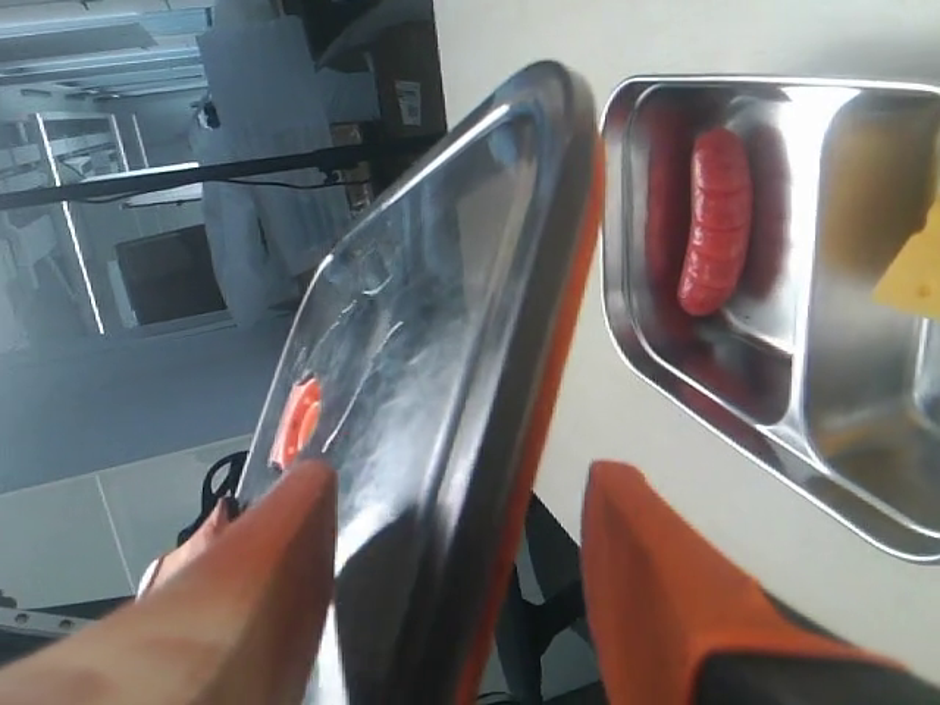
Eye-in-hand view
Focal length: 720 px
Input: How much does the wrist need to advance for the fingertips to be even with the sausage seen at [716, 250]?
Output: 25.5cm
Input: The sausage seen at [716, 250], left of the hand or right of it?
Output: right
